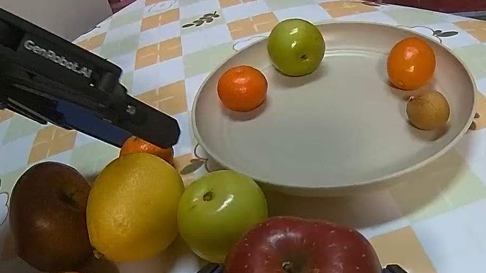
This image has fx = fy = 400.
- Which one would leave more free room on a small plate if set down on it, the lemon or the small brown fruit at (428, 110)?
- the small brown fruit
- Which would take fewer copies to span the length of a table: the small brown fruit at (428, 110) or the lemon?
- the lemon
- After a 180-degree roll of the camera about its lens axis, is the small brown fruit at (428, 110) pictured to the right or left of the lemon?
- left
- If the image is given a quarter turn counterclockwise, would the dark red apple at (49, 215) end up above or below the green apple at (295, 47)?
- below
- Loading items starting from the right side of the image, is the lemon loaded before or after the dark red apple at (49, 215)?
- before
